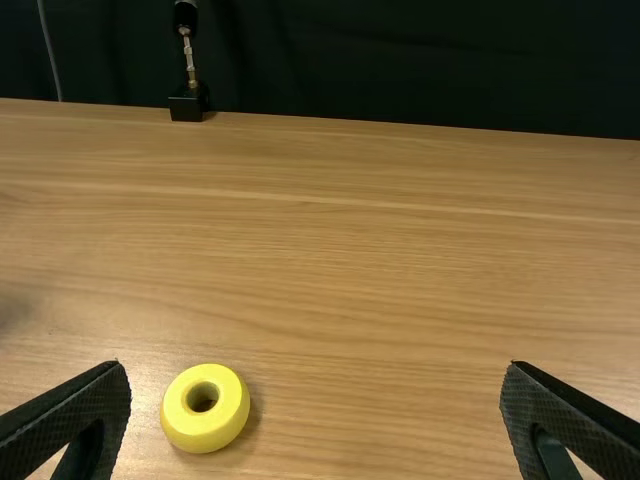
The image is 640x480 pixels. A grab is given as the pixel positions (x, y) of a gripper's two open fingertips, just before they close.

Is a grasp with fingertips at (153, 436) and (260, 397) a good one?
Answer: Yes

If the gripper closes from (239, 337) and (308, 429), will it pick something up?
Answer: No

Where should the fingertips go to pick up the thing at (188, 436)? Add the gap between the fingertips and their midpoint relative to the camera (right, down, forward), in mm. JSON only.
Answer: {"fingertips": [[144, 440], [266, 392]], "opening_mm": 71, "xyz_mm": [-60, 100, 222]}

